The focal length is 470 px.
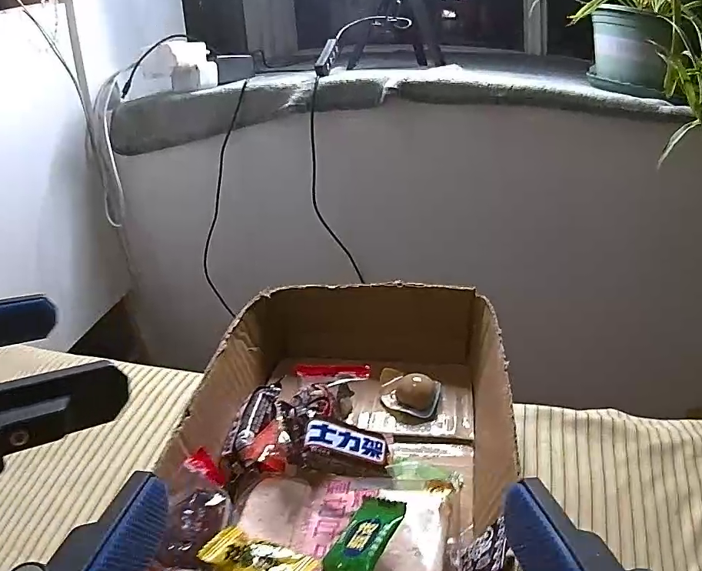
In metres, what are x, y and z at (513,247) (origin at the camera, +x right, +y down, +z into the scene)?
(0.202, -0.051, 0.568)

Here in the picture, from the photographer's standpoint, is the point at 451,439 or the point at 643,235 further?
the point at 643,235

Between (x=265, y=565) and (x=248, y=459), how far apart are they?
0.250 feet

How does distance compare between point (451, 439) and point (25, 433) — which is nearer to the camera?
point (25, 433)

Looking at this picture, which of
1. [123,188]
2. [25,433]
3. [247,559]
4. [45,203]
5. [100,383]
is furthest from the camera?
[123,188]

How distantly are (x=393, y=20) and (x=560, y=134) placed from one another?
27.6cm

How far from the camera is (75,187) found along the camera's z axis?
0.634 m

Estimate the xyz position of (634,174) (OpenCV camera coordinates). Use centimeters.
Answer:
(33.3, -14.2, 47.9)

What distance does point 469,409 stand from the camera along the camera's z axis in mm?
306

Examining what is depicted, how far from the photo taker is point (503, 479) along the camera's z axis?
20.7 centimetres

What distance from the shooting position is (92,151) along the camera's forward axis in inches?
25.82

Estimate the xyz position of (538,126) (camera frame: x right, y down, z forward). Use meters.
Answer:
(0.212, -0.186, 0.491)

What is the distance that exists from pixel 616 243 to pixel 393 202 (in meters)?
0.286

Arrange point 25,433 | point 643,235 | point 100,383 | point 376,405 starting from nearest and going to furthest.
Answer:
point 25,433, point 100,383, point 376,405, point 643,235

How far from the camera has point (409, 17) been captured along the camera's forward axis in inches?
22.69

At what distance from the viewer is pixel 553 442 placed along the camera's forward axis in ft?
0.917

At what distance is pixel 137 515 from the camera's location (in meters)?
0.086

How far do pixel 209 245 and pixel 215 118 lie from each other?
0.189m

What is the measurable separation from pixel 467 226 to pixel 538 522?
0.515 metres

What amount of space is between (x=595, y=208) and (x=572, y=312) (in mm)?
147

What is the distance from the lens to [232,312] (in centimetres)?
71.5

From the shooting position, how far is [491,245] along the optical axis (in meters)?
0.575
